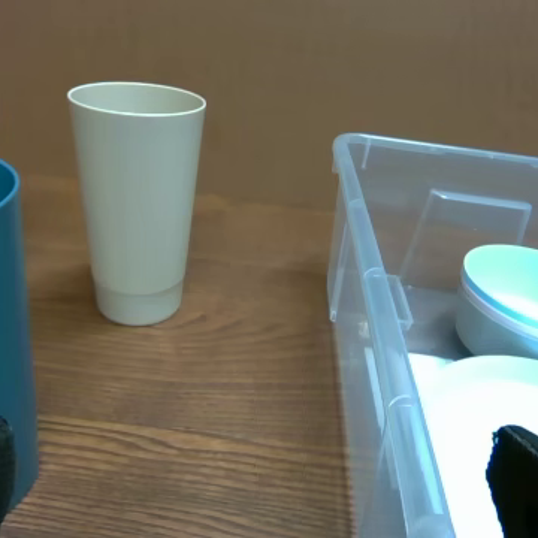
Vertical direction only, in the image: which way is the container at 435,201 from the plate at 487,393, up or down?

Up

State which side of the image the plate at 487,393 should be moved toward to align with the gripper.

Left

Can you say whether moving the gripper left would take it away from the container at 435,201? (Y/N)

Y

